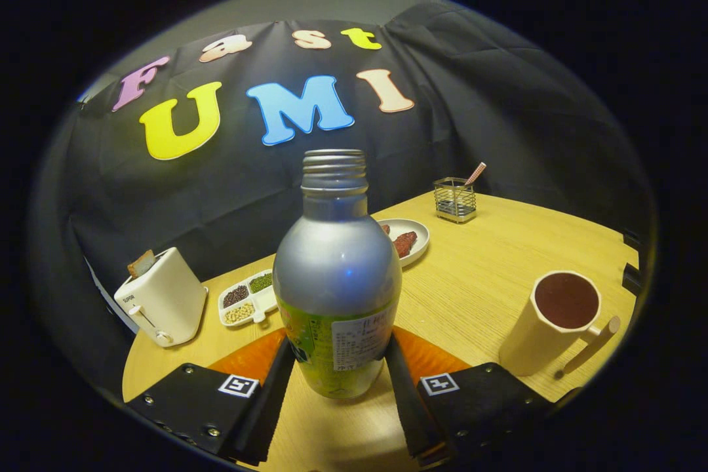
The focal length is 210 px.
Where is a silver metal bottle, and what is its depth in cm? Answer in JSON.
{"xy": [335, 261], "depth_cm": 8.2}
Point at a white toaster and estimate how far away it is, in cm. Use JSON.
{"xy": [162, 304], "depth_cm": 22.7}
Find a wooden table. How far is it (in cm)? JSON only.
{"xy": [478, 261], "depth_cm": 27.7}
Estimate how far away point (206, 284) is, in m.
0.485
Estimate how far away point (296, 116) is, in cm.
56.1
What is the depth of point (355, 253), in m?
0.084
